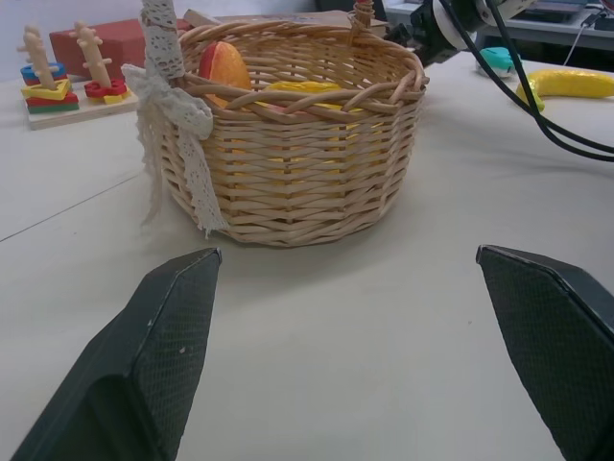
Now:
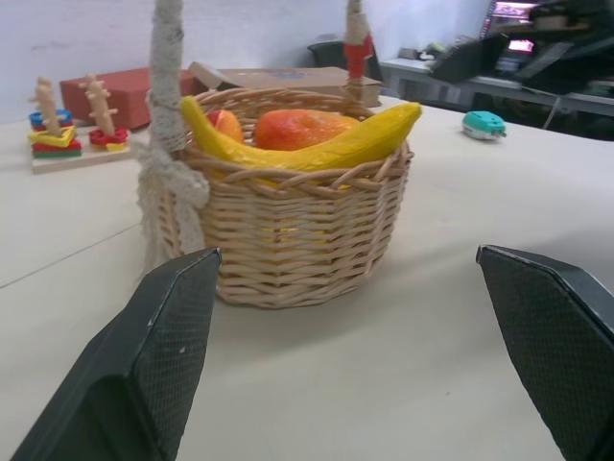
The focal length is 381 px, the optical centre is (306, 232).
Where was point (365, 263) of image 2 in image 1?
[379, 197]
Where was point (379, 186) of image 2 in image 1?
[394, 109]
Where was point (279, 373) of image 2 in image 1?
[295, 308]
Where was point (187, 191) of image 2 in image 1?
[189, 120]
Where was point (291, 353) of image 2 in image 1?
[306, 290]
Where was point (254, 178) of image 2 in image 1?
[260, 102]
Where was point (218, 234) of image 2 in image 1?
[225, 168]
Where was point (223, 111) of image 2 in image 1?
[221, 42]
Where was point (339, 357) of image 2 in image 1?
[356, 292]
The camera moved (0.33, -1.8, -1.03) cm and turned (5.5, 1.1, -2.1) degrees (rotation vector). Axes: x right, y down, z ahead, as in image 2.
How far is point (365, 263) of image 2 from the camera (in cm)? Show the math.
Match in image 1: (379, 197)
Lens distortion: small
With the camera's turn undone = (379, 197) rotated by (-5.5, -1.1, 2.1) degrees = (372, 236)
Disparity in y = 236 − 263 = -27 px
Pixels from centre = 236 − 232 = 4 px
Depth = (focal length × move down − pixels from centre × move ahead) / disparity = (381 × (-1.8) − 4 × (-1.03)) / (-27) = (-685.8 − (-4.12)) / (-27) = -681.68 / (-27) = 25.2 cm
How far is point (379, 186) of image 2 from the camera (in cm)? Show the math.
Match in image 1: (394, 109)
Lens distortion: small
With the camera's turn undone = (394, 109) rotated by (-5.5, -1.1, 2.1) degrees = (388, 152)
Disparity in y = 152 − 186 = -34 px
Pixels from centre = 152 − 232 = -80 px
Depth = (focal length × move down − pixels from centre × move ahead) / disparity = (381 × (-1.8) − (-80) × (-1.03)) / (-34) = (-685.8 − 82.4) / (-34) = -768.2 / (-34) = 22.6 cm
